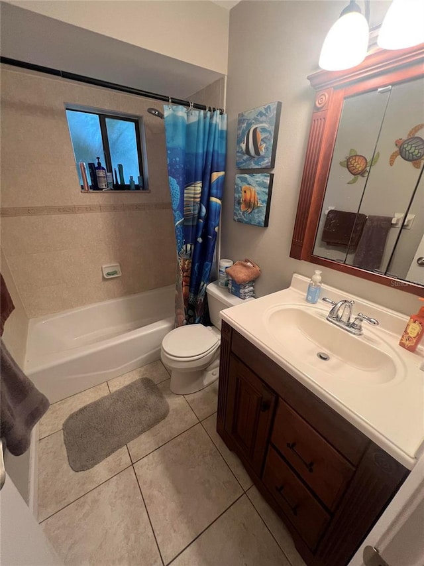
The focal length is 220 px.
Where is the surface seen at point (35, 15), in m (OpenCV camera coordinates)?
(-0.74, -1.11, 0.93)

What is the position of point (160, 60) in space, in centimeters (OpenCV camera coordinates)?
(-28, -123, 124)

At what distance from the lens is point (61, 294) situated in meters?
1.93

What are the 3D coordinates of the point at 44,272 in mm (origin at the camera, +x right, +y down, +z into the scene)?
(-1352, -86, 1809)

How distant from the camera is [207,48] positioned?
130 centimetres

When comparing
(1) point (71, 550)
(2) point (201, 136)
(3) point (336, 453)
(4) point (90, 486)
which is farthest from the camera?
(2) point (201, 136)

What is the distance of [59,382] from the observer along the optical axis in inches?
58.9

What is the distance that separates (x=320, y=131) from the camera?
100 cm

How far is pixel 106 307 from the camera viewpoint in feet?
7.07

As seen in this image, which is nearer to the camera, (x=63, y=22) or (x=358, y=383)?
(x=358, y=383)

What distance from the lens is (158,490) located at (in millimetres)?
1130

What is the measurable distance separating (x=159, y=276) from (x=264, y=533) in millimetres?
2007

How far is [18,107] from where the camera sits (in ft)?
4.76

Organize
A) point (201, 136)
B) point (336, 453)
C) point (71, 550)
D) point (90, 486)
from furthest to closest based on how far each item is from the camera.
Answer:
1. point (201, 136)
2. point (90, 486)
3. point (71, 550)
4. point (336, 453)

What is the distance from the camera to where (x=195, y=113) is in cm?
138

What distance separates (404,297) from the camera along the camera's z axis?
89 cm

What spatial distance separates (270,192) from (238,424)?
1.27 m

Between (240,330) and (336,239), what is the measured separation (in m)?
0.63

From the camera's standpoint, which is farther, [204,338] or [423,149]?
[204,338]

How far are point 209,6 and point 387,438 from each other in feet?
6.74

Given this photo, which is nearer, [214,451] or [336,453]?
[336,453]

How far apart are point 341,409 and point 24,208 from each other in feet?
7.14

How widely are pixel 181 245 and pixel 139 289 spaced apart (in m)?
0.96
